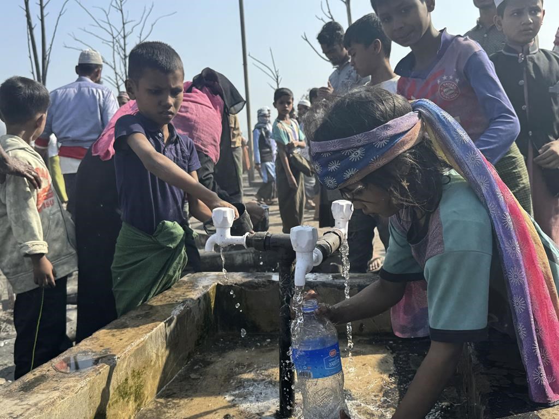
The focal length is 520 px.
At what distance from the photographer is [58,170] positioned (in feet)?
20.4

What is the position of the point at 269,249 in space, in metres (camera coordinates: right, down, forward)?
(-0.03, 0.14, 1.90)

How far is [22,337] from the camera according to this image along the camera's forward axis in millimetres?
2734

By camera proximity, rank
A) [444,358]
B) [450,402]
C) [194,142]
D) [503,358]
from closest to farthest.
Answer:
[444,358] → [503,358] → [450,402] → [194,142]

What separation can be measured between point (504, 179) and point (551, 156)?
45 centimetres

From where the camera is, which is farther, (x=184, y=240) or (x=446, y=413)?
(x=184, y=240)

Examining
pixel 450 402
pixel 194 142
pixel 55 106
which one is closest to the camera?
pixel 450 402

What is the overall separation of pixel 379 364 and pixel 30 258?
1.83 meters

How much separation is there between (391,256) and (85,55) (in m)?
4.46

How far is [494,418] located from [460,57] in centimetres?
171

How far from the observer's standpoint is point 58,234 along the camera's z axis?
9.68ft

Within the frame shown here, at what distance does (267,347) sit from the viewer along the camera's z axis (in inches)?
107

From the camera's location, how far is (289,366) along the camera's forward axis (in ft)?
6.50

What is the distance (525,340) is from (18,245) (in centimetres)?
236

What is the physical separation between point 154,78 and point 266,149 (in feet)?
28.9

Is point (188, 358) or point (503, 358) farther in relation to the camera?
point (188, 358)

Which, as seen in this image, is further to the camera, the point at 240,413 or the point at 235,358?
the point at 235,358

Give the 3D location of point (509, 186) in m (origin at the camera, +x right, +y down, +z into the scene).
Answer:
(1.13, -0.11, 2.56)

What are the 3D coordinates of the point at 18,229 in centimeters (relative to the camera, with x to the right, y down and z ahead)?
(-130, 10, 261)

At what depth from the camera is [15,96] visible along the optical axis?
2.91 meters

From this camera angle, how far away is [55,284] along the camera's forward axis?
2.86 meters

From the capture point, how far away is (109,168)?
3.17 metres

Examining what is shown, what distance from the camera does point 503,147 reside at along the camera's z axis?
2303 millimetres
